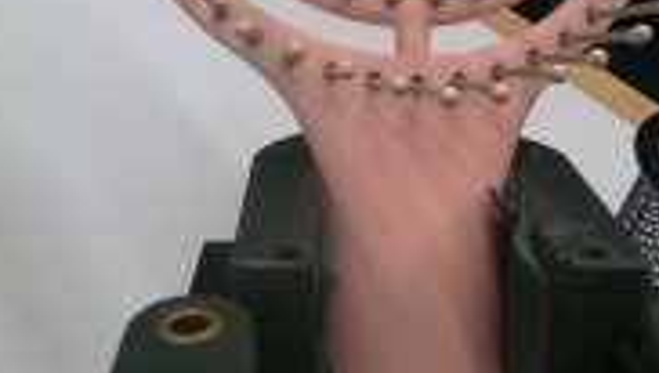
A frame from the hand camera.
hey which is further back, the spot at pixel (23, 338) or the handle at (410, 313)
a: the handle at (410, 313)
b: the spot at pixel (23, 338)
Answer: b
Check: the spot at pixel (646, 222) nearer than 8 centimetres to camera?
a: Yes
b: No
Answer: b
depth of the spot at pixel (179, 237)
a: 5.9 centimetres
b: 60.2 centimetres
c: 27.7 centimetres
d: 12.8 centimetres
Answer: c
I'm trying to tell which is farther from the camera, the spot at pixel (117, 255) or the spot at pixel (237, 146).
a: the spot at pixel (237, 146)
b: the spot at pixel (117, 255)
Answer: a
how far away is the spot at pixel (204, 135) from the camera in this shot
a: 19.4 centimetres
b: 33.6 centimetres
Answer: b
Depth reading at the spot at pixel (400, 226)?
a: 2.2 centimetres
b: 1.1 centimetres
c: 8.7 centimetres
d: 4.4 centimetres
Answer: c
